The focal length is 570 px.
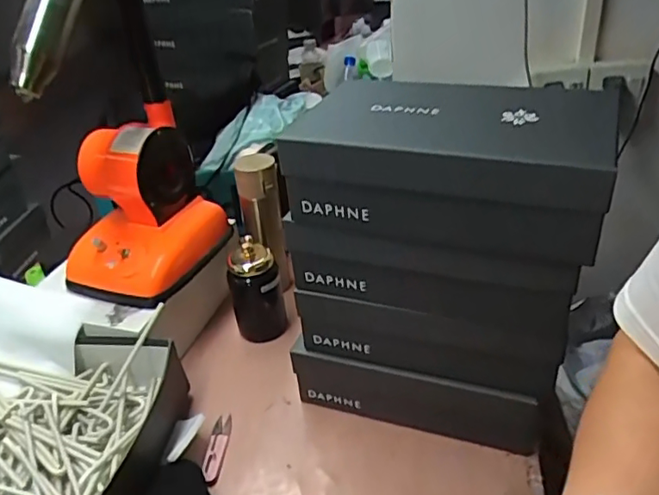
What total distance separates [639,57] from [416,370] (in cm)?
57.1

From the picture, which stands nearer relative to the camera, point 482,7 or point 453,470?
point 453,470

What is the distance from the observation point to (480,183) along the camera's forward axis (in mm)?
492

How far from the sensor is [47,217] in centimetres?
115.5

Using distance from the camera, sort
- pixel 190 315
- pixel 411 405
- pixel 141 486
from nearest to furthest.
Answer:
pixel 141 486 < pixel 411 405 < pixel 190 315

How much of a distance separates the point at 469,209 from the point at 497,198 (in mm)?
28

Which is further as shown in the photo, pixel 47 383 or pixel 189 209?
pixel 189 209

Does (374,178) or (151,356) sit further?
(151,356)

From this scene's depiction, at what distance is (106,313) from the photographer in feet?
2.578

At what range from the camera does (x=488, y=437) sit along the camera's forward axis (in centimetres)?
72.1

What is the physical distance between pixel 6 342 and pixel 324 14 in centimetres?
223.5

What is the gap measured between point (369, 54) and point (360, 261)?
834 millimetres

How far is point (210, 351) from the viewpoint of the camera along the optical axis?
2.796 ft

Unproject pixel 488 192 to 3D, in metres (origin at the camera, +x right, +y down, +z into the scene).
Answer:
(0.137, -0.047, 0.494)

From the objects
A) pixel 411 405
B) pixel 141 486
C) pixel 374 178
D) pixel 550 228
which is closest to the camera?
pixel 550 228

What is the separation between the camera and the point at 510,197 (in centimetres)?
48.7

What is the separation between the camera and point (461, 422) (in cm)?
71.1

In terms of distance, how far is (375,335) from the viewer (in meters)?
0.665

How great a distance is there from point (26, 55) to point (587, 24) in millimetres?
759

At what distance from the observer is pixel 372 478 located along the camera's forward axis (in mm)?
672

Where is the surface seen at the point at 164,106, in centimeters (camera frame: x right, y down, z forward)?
(-23.7, -20.2, 81.9)

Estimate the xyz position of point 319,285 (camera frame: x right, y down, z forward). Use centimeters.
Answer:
(-1.2, 4.2, 64.8)

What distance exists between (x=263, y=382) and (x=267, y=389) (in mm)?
14
